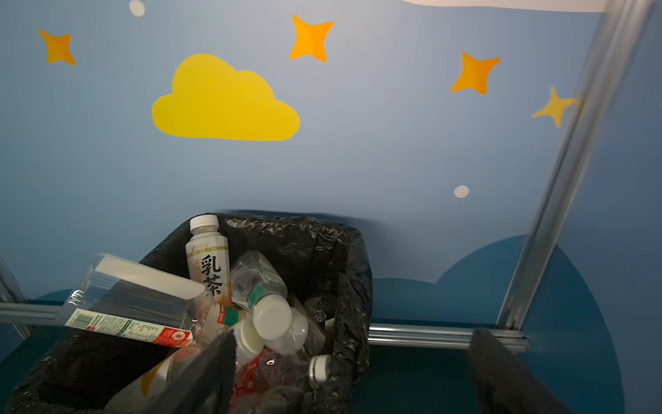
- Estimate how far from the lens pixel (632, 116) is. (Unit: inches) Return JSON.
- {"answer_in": 13.6}
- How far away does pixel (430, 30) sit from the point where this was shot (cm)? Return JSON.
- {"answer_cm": 38.1}
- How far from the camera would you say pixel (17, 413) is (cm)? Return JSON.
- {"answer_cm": 26.3}
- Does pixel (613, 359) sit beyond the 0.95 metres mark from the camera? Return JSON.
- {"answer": false}
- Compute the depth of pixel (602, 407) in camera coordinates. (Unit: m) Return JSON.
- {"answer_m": 0.414}
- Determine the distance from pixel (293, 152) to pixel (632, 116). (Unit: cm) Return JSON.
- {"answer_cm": 49.9}
